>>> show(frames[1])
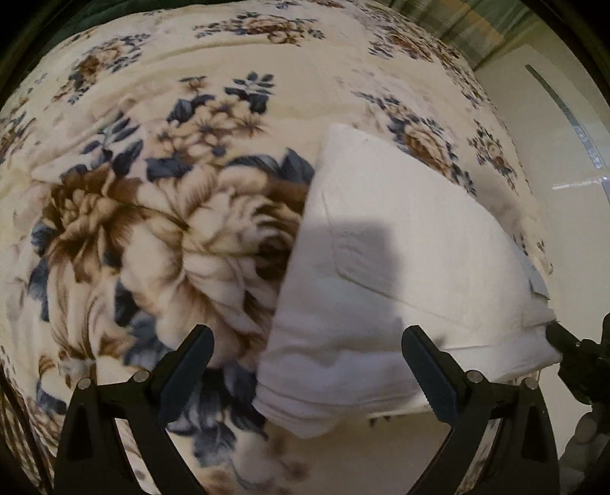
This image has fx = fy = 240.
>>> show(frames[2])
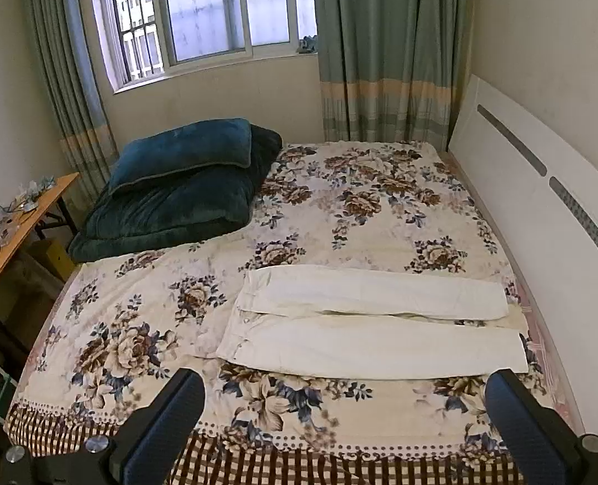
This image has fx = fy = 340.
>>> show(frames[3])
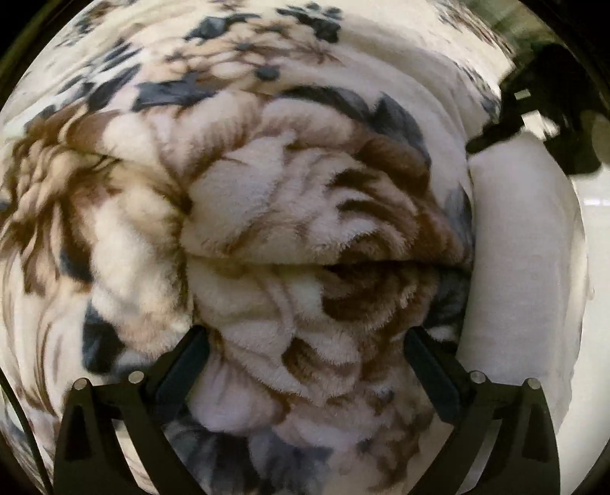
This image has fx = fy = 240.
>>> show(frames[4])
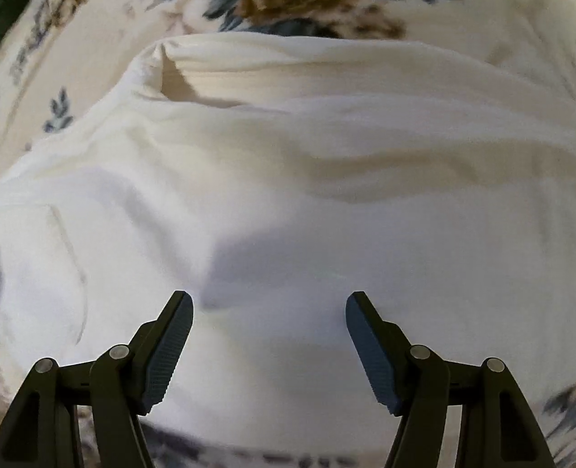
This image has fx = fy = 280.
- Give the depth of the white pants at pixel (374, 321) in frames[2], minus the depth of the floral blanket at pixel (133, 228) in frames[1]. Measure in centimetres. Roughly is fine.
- 71 cm.
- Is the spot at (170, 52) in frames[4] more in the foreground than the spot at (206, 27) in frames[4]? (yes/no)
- Yes.
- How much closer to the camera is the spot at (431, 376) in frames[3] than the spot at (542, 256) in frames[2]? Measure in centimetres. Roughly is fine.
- 76 cm.
